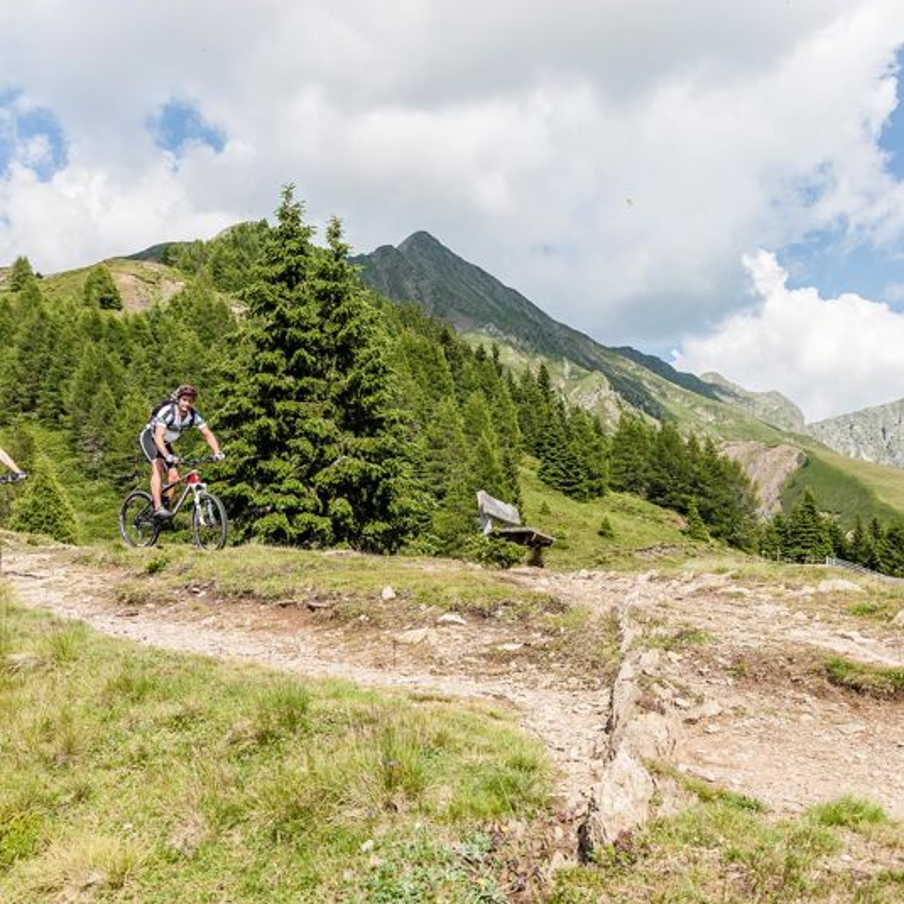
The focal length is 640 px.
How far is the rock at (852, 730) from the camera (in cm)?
733.2
